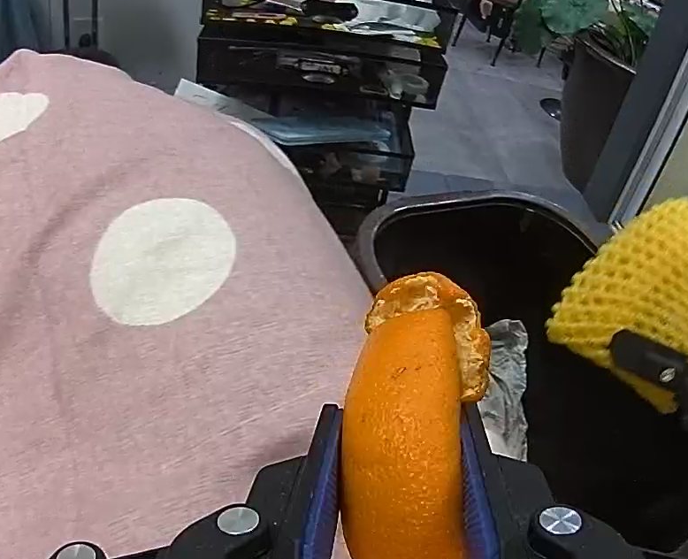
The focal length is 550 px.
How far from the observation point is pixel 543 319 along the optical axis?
17.85 inches

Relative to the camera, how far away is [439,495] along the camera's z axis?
0.097m

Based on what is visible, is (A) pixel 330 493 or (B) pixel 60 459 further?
(B) pixel 60 459

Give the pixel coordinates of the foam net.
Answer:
(657,299)

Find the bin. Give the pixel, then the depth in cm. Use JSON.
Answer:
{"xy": [454, 228], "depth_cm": 42.0}

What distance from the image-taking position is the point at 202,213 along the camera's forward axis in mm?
251

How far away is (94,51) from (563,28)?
1600mm

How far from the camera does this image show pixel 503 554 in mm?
71

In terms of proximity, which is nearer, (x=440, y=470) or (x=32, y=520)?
(x=440, y=470)

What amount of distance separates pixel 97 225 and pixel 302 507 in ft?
0.640

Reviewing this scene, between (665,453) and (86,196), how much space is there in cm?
42.5

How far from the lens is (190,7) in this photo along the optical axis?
116.3cm

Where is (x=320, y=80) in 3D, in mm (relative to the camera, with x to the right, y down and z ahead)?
(-33, -253, 662)

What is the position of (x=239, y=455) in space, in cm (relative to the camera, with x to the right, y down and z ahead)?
(-3.4, 5.6, 16.5)

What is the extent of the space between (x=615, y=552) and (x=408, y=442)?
4.7 cm

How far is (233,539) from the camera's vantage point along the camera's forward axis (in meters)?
0.074

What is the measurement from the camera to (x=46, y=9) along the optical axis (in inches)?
42.23

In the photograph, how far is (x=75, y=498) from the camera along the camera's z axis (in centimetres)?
16.6

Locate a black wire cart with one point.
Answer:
(330, 25)

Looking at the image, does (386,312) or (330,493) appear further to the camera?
(386,312)
